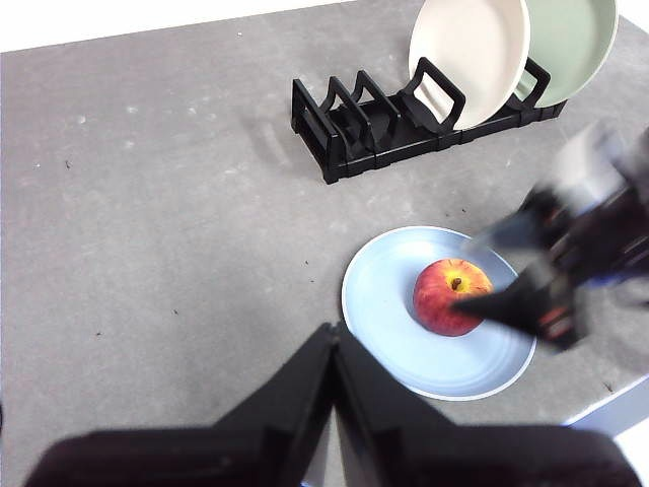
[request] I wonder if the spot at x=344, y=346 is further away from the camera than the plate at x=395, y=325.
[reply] No.
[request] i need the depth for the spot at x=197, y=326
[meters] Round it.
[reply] Its depth is about 0.46 m.
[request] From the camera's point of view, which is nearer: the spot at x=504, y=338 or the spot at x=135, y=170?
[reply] The spot at x=504, y=338, I think.
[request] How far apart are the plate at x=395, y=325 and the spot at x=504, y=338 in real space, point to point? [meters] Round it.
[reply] Roughly 0.11 m.
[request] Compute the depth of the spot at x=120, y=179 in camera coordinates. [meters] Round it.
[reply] 0.56 m from the camera.
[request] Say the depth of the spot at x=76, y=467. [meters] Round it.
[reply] It's 0.05 m away.
